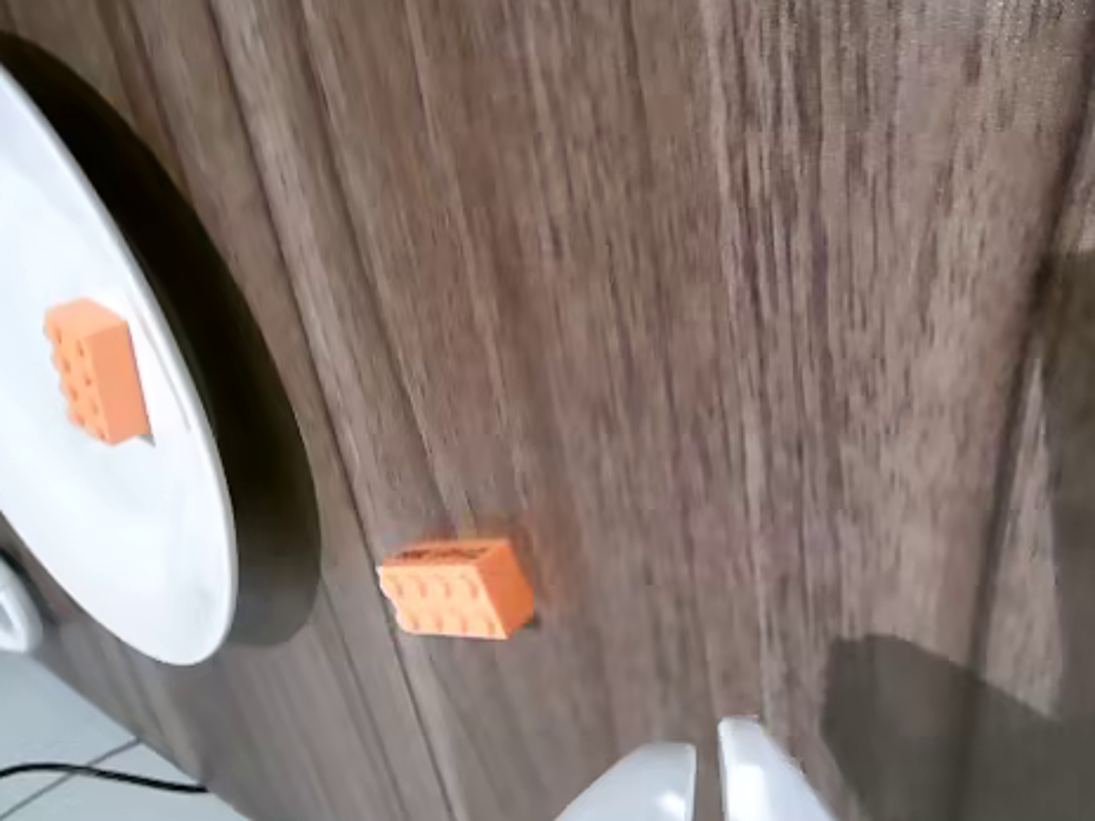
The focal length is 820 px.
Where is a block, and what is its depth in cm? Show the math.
Location: (88, 336)
Edge pixels: (79, 301), (116, 443)
Span in the image = sqrt((116 - 79)**2 + (443 - 301)**2) = 147 px
Real span ~ 3.7 cm
Depth = focal length * real span / span in the image = 820 * 3.7 / 147 = 20.6 cm
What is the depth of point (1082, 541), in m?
0.10
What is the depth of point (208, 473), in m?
0.18
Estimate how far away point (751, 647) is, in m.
0.14
